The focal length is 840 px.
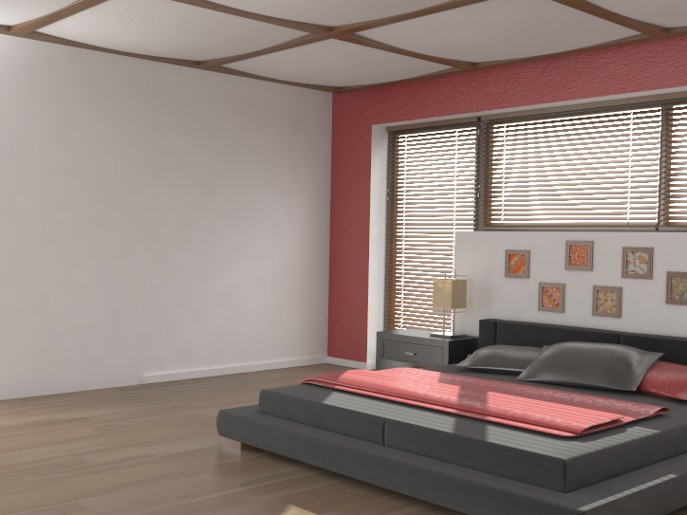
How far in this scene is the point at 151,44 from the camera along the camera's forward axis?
5256mm

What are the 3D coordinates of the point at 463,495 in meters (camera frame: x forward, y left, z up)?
(3.30, -0.47, -0.93)

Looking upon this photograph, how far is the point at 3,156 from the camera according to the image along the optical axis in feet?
18.1

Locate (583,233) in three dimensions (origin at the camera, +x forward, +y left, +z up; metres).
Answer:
(5.67, -1.59, 0.16)

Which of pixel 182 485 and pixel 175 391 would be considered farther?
pixel 175 391

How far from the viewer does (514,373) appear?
5165 millimetres

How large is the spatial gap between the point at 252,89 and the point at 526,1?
3.02m

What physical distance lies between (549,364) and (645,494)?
1685 millimetres

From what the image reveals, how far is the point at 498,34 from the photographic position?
495 cm

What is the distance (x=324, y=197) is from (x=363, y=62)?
6.31 ft

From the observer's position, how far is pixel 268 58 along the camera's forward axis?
581 cm

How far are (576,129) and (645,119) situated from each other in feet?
1.57

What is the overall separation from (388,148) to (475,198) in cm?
102

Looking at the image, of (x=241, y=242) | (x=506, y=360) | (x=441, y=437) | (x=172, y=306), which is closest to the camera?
(x=441, y=437)

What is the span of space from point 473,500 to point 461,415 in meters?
0.69

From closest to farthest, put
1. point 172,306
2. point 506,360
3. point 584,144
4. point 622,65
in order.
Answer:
1. point 506,360
2. point 622,65
3. point 584,144
4. point 172,306

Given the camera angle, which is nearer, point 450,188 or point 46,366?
point 46,366

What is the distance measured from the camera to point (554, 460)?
320 cm

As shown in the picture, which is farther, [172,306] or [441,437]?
[172,306]

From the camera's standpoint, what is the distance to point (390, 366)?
21.2 ft

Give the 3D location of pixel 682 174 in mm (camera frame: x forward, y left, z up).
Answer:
(5480, -2160, 525)

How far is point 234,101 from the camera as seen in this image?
682 centimetres

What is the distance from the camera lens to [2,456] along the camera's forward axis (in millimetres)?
4124
